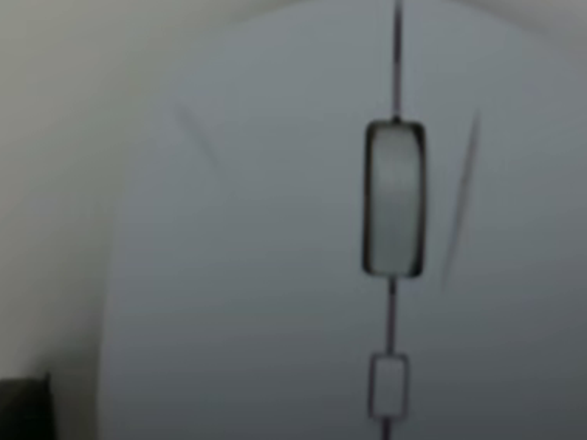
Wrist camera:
Operator: Tell me the horizontal and vertical moves to align the end effector with the mouse @ (386, 265). In millimeters, please. Number only. Positive means left and down.
Robot: -2, -30
